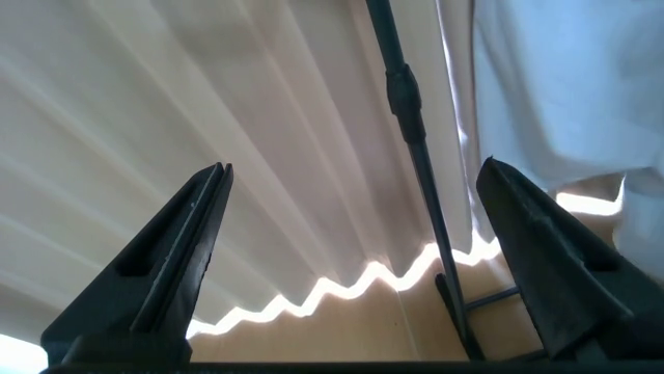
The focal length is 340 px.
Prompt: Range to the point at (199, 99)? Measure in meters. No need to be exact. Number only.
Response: 0.61

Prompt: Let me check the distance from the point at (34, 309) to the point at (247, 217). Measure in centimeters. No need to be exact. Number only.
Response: 70

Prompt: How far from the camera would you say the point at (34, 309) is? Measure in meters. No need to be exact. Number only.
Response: 0.98

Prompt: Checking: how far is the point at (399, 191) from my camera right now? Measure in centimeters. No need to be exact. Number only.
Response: 90

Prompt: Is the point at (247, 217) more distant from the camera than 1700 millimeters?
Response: no

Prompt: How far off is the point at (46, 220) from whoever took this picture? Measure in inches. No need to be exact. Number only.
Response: 31

